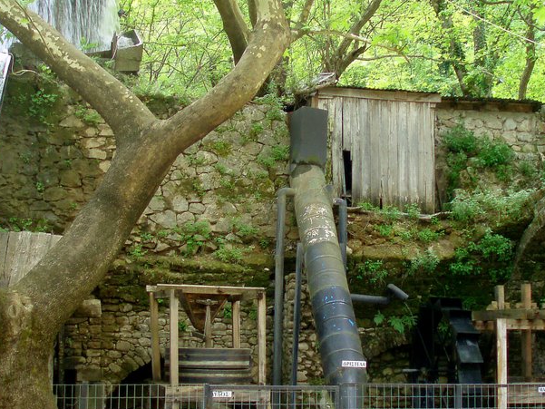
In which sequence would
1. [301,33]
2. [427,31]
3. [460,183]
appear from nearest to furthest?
[301,33] → [460,183] → [427,31]

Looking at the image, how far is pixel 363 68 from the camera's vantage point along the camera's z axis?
2063 centimetres

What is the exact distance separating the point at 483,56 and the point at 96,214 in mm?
12005

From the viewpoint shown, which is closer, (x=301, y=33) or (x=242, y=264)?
(x=301, y=33)

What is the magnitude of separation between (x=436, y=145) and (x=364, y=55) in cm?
597

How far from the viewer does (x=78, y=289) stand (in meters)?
6.18

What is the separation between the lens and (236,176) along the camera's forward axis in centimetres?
1346

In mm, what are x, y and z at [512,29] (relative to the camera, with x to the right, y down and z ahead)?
(4733, -3446, 16665)

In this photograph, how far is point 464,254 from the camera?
13.2 m

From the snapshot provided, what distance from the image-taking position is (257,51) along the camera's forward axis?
7.19 m

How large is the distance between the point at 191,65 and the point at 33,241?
9754mm

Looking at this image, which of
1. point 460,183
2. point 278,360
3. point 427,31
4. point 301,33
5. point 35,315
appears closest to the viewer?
point 35,315

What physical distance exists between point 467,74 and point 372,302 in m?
6.33

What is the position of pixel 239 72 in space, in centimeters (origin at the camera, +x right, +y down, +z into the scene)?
(-27, -109, 701)

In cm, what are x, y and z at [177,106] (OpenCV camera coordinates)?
(-151, -156, 1357)

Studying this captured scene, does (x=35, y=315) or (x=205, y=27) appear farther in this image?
(x=205, y=27)

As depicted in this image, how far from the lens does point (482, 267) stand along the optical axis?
13.4 meters

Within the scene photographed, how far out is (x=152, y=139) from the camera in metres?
6.66

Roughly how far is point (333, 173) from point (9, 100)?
16.7 ft

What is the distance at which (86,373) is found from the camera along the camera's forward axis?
1207 centimetres

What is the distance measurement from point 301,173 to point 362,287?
198 cm

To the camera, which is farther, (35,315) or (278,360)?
(278,360)

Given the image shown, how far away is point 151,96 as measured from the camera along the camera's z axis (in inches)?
525
